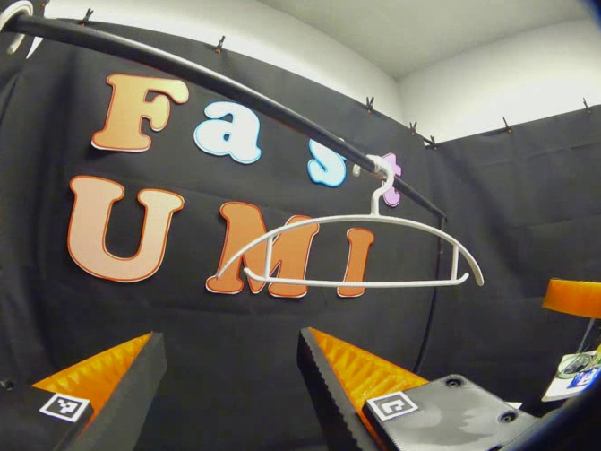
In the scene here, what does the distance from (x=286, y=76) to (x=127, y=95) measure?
0.619 metres

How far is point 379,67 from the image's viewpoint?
2273mm

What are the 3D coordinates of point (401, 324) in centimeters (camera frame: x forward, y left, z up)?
(110.9, -45.0, -47.0)

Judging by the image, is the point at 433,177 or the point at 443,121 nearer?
the point at 433,177

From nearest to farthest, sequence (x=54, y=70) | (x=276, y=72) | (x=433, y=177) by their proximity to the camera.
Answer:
(x=54, y=70), (x=276, y=72), (x=433, y=177)

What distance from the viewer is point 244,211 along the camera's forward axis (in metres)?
0.809

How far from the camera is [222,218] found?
0.776 meters

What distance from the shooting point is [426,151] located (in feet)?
4.858

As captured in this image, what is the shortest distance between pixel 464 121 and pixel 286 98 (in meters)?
1.769

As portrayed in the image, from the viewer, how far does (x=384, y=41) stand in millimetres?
1946

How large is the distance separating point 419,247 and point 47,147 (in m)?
1.449

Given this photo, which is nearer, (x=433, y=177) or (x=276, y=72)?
(x=276, y=72)

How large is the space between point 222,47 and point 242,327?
3.760ft

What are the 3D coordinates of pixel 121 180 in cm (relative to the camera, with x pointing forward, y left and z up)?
(64.7, 47.3, 13.3)

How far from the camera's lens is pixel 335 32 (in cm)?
186.2

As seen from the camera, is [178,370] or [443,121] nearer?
[178,370]

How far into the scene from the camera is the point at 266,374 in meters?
0.762

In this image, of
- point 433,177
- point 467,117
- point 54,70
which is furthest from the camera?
point 467,117

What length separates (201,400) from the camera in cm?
66.7

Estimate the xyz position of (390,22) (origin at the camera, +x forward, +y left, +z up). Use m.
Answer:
(1.721, -0.884, 1.808)

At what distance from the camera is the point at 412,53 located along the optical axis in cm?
205.8

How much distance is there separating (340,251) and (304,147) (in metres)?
0.422

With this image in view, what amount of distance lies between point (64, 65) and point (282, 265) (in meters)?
1.028
